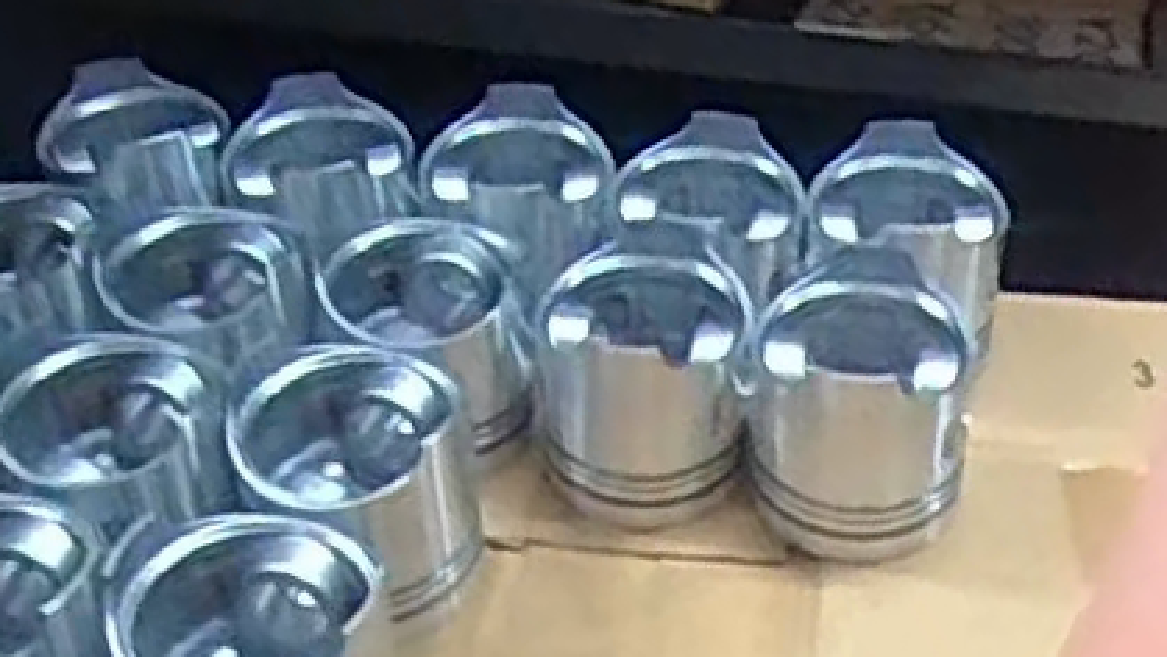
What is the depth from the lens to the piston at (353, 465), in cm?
72.1
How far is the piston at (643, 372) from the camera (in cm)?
78.4
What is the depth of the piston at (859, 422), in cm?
76.7
